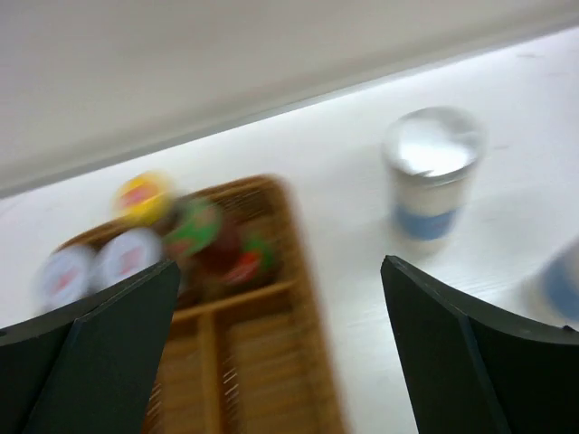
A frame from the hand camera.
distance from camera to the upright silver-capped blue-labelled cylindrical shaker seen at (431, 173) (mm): 241
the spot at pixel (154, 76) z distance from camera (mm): 454
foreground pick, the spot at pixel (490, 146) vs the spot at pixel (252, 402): spot at pixel (252, 402)
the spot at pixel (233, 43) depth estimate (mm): 425
